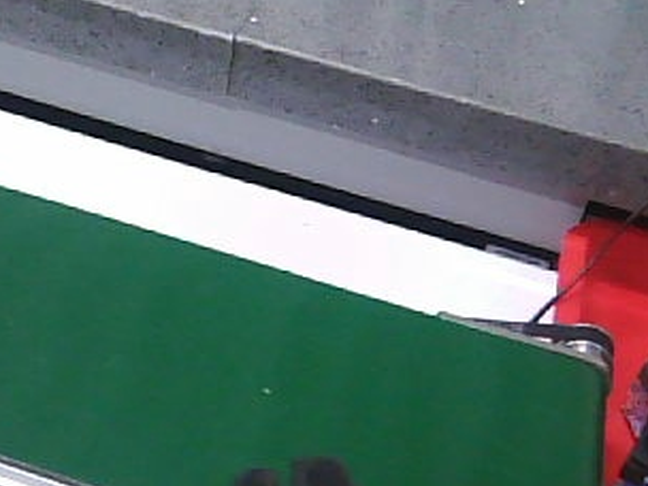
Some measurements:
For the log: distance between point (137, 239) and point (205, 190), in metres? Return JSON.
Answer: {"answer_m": 0.168}
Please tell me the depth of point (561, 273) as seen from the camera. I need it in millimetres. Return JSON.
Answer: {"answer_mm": 578}
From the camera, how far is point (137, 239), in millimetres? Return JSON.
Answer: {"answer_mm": 472}
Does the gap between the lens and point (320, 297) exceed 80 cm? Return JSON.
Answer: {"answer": false}
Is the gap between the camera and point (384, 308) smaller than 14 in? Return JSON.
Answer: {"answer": false}
